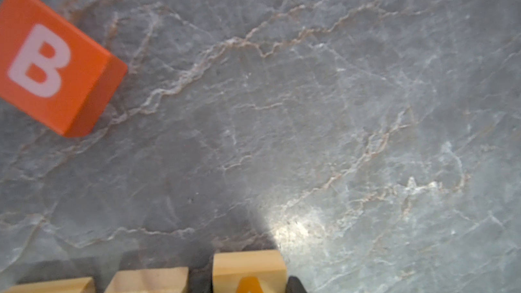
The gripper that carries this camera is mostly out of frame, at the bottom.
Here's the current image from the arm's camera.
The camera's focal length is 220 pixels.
Q: Looking at the wrist camera feed, what's the up/down separation between the block at <35, 61> and the gripper's pointing line? (in centimeters) Round it.
A: A correction of 9 centimetres up.
Q: If I wanted my jaws lined up with the block at <35, 61>, how far would I slide sideways? (in centimeters) Round it.
A: That's 6 centimetres left.
Q: In this picture, how far from the camera is the block at <35, 61>? (in centimeters) Round it.
A: I'd estimate 6 centimetres.
